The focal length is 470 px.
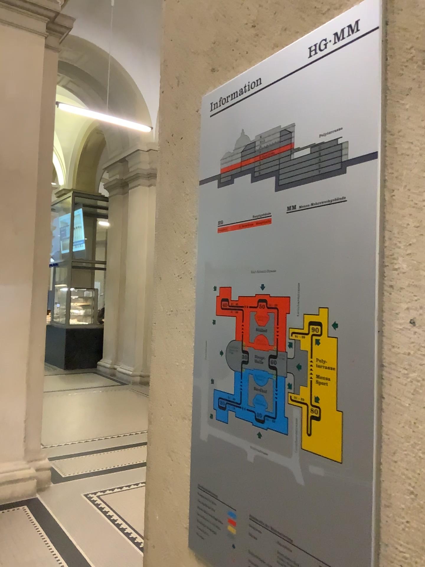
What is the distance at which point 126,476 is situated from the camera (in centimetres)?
429

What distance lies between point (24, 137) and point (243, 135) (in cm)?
368

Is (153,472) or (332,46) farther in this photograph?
(153,472)

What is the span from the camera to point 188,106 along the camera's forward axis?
1.03 m

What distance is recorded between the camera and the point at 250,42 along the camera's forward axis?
0.87 meters

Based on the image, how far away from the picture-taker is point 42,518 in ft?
11.4

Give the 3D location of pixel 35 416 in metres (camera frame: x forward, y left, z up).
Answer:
(4.09, 1.53, -1.20)

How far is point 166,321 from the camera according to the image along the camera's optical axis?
106cm

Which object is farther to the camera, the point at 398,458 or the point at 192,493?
the point at 192,493

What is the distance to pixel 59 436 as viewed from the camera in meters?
4.78

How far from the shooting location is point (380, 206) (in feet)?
2.03

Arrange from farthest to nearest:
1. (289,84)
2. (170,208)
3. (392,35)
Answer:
(170,208) → (289,84) → (392,35)

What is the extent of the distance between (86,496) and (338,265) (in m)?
3.88

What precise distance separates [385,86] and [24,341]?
152 inches

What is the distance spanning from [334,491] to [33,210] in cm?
385

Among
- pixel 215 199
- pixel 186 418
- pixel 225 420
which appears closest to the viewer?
pixel 225 420

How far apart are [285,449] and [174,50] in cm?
89

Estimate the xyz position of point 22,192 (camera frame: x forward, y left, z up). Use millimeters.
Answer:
(3965, 1590, 710)

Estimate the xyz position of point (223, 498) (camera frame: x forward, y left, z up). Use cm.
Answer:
(84, -2, -39)

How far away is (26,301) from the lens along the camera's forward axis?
3967 millimetres

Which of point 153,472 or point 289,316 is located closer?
point 289,316

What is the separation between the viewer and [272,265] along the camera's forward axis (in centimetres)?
77

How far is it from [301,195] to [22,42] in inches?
165
